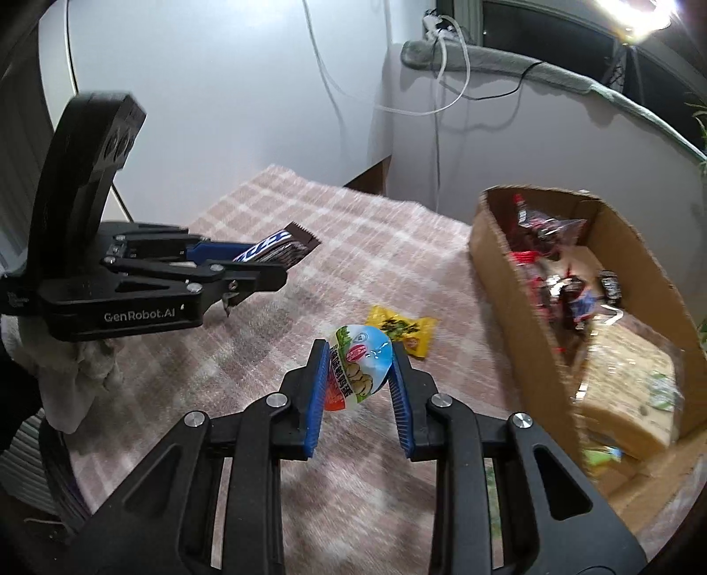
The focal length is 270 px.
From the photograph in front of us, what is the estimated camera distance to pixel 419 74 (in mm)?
488

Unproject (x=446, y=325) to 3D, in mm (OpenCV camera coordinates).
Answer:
(66, 33, 187)

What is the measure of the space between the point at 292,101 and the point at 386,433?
18.31 inches

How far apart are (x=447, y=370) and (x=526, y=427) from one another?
10.7 centimetres

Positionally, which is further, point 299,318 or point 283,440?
point 299,318

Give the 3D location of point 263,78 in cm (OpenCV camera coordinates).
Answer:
(-13.7, -29.9, 30.9)

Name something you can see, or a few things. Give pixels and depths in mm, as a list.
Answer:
- open cardboard box (504, 274): 153 mm
- yellow candy (404, 330): 177 mm
- small round snack packet (360, 367): 106 mm

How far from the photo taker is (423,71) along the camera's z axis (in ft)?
1.564

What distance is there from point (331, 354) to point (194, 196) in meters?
0.326

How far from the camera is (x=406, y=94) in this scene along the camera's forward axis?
54.6 centimetres

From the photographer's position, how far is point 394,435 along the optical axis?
140 millimetres

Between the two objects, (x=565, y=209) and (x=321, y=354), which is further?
(x=565, y=209)

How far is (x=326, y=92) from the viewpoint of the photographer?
418 millimetres

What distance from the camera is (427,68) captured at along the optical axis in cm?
46.0

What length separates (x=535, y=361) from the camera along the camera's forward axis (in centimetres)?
11.9

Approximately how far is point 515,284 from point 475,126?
53.4 centimetres

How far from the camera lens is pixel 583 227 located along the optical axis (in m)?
0.211

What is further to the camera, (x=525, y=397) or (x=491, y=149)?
(x=491, y=149)
